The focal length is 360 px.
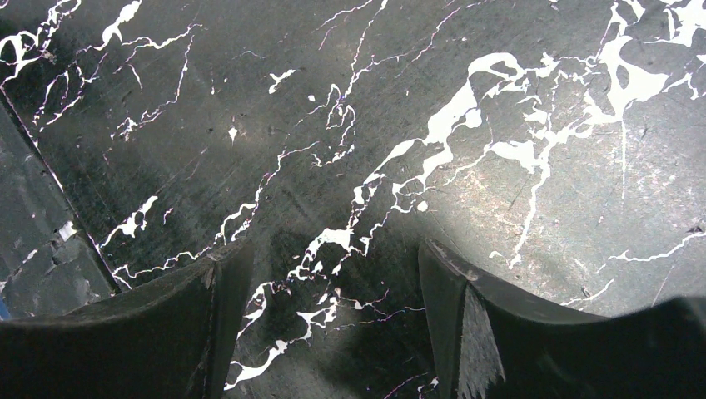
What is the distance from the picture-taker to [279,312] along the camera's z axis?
6.51 inches

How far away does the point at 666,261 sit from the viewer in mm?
135

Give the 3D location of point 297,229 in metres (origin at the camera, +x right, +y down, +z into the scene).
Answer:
(-0.026, 0.012, 0.167)

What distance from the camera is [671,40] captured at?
0.141m

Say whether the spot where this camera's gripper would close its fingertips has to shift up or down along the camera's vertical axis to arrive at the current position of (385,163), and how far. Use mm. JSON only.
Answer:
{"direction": "up", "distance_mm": 35}

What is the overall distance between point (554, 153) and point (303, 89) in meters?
0.114

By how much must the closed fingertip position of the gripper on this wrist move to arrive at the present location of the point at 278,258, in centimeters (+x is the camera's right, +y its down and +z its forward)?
(-2.7, 0.8, 1.8)

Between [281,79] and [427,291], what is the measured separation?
0.119m

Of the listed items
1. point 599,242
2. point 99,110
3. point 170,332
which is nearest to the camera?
point 170,332

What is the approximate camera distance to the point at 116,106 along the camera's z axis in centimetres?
19.3

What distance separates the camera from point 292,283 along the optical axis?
0.165 meters

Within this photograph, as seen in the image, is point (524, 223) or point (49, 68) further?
point (49, 68)

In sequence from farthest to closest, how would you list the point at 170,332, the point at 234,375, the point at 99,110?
the point at 99,110 → the point at 234,375 → the point at 170,332

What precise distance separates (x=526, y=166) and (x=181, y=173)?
162mm

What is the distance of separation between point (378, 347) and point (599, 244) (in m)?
0.098

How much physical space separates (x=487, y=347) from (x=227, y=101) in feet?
0.524

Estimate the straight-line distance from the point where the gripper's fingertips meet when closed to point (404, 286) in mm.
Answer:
35

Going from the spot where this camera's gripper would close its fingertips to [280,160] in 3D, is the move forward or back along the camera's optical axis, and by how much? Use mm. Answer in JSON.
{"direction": "forward", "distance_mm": 22}

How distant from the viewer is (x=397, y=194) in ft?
0.519

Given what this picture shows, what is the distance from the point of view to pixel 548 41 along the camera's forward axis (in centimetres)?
15.0

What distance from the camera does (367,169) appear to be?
0.162 metres

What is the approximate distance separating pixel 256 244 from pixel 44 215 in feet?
0.436

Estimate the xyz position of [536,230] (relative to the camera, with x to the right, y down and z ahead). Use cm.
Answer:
(7.4, 1.1, 14.5)

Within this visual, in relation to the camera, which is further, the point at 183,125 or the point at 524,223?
the point at 183,125

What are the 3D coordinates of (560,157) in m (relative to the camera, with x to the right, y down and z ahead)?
(0.084, -0.019, 0.146)

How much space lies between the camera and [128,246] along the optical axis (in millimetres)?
185
